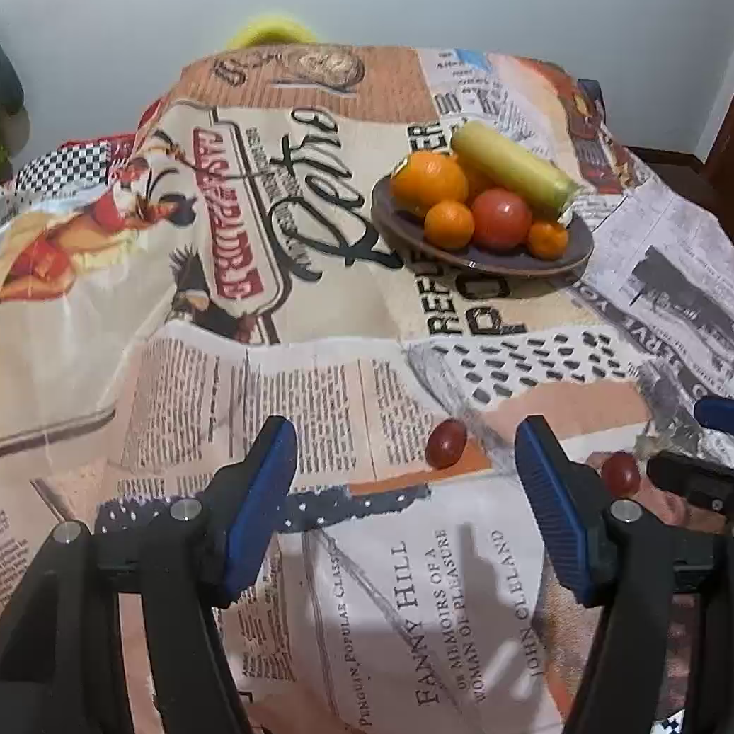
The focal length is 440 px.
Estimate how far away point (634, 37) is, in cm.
131.9
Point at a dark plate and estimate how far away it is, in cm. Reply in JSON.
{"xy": [397, 225], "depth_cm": 31.4}
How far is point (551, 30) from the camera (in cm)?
126.4
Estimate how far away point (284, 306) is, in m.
0.285
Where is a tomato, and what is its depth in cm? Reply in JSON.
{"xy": [503, 219], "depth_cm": 31.6}
